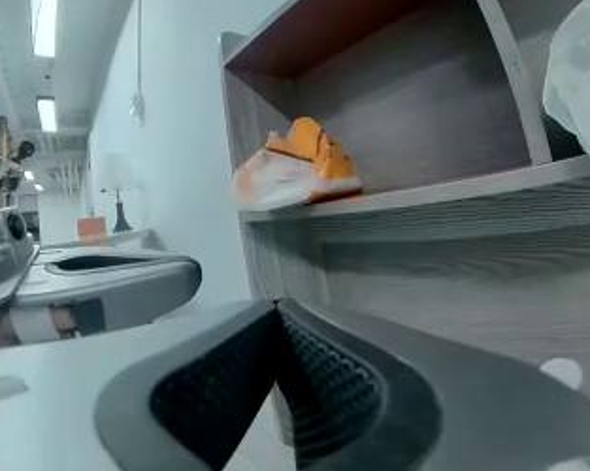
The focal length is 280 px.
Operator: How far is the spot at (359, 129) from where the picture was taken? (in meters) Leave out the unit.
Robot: 0.353
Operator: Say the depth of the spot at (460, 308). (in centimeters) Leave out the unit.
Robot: 30.5
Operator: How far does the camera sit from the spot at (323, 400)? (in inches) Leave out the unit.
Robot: 3.5
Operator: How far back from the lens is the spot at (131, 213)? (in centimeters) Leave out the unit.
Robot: 134.4
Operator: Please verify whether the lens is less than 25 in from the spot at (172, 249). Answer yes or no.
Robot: no
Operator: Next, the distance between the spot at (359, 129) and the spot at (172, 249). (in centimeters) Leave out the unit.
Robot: 87.3
